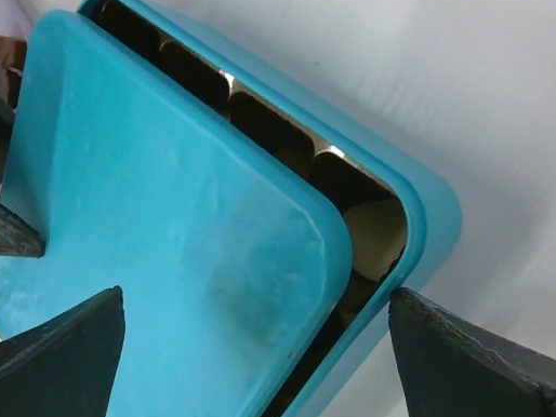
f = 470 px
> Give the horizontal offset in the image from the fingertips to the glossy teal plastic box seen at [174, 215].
Maybe 3 cm left.
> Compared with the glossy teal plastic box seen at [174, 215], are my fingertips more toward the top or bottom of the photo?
The fingertips are closer to the bottom edge than the glossy teal plastic box seen at [174, 215].
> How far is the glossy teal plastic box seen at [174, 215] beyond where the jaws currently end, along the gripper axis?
3 cm.
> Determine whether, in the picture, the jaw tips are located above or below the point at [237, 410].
The jaw tips appear above the point at [237, 410] in the picture.
